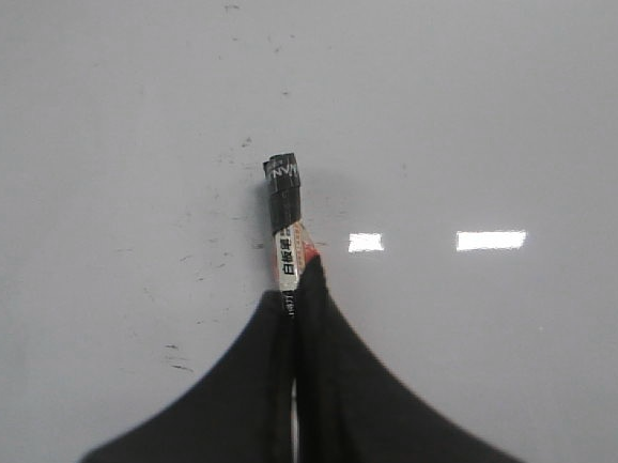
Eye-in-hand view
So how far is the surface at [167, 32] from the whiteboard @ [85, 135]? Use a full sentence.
As the crow flies, the surface at [167, 32] to the whiteboard @ [85, 135] is 8.7 cm.
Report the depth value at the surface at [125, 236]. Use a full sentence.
From the viewpoint of this photo, the surface at [125, 236] is 33.1 cm away.
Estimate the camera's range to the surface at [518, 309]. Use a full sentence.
The z-distance from the camera to the surface at [518, 309] is 32.8 cm.
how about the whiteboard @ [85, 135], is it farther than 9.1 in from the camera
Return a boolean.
True
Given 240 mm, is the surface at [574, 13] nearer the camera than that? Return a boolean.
False
